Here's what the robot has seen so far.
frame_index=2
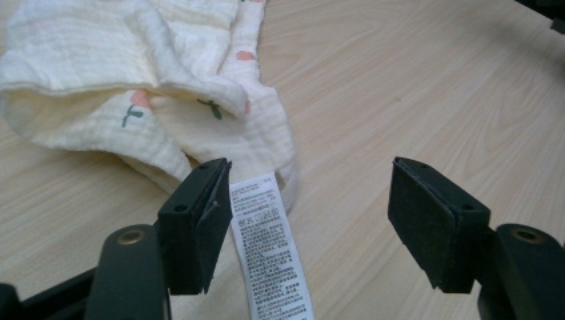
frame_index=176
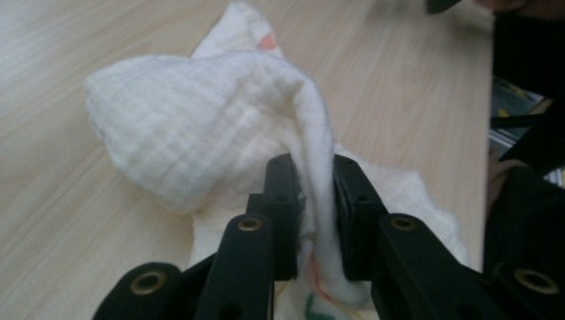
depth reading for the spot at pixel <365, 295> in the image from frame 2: 0.150 m
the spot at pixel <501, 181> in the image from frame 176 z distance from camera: 0.301 m
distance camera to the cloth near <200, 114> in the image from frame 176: 0.111 m
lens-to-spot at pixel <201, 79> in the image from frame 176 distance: 0.120 m
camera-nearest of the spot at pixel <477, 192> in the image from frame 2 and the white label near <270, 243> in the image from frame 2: the white label near <270, 243> in the image from frame 2
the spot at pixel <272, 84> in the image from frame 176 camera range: 0.128 m
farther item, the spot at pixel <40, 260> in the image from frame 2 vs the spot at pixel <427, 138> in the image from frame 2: the spot at pixel <427, 138> in the image from frame 2
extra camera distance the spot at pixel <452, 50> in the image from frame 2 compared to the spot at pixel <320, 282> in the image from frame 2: 0.169 m
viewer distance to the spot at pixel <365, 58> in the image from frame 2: 0.275 m
